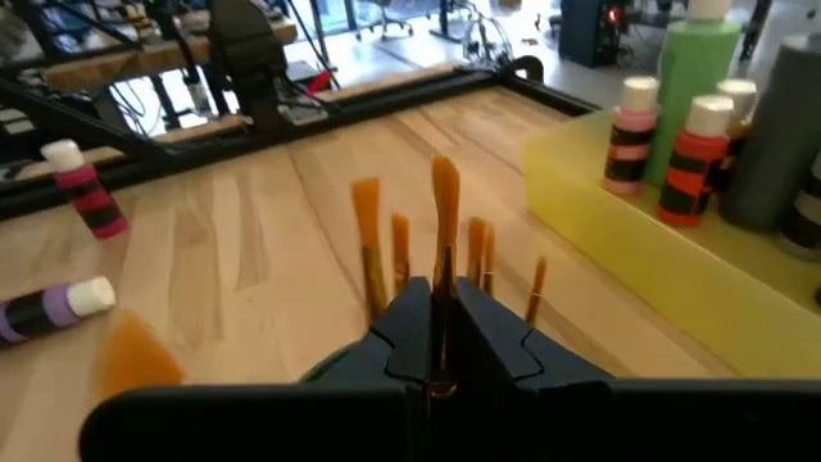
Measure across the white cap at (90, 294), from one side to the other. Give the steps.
True size ≈ 2.5 cm
Opposite edges: (86, 281), (96, 312)
Size in pixels = √((96 − 86)² + (312 − 281)²) = 33 px
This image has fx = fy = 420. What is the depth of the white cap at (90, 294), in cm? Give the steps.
Distance from the camera = focal length × true size ÷ size in pixels = 420 × 2.5 ÷ 33 = 31.8 cm
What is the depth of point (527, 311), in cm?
29.0
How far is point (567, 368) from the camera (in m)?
0.060
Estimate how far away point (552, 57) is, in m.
3.530
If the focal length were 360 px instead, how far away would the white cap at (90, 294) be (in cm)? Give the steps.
Distance from the camera = focal length × true size ÷ size in pixels = 360 × 2.5 ÷ 33 = 27.3 cm
